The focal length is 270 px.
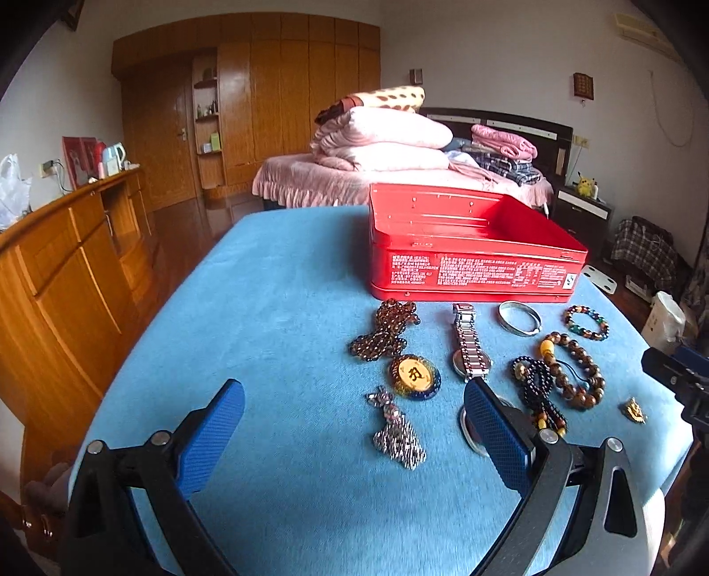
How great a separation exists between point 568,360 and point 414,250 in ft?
0.575

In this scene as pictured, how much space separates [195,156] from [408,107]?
3040 mm

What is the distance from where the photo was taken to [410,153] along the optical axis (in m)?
1.194

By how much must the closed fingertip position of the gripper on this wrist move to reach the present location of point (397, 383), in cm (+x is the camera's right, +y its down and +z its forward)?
(2.9, 2.0, 4.5)

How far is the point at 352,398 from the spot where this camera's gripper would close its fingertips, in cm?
5.1

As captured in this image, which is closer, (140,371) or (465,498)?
(465,498)

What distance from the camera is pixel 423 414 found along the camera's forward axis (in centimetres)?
16.0

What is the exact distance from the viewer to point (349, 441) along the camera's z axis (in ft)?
0.479

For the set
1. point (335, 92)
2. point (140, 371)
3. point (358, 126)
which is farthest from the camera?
point (335, 92)

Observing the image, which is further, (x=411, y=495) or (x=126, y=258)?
(x=126, y=258)

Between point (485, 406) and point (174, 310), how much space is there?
0.958ft

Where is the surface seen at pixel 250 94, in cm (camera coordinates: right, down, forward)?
(-124.3, -247.2, 236.0)

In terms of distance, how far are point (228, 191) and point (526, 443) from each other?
356.8cm

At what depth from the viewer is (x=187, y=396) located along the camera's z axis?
16.4 centimetres

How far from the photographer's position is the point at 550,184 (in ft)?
5.695

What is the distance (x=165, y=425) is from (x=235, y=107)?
3.505 meters

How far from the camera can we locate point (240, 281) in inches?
11.63

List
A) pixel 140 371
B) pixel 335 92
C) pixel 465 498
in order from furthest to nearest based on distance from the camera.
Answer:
pixel 335 92 > pixel 140 371 > pixel 465 498

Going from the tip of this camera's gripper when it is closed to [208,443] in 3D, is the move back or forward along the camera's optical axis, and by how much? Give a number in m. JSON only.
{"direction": "back", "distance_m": 0.058}

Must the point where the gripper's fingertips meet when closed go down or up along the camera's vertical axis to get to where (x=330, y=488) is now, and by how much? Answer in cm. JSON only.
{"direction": "down", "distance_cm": 6.6}

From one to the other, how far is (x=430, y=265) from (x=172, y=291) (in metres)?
1.480

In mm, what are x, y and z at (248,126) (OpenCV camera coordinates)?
(-1272, -2103, 2600)

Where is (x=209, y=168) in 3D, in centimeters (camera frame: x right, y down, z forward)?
(-183.6, -169.1, 278.6)

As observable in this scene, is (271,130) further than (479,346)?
Yes

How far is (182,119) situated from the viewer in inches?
95.04

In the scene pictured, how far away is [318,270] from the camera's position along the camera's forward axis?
0.310 metres

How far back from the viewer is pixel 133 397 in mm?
154
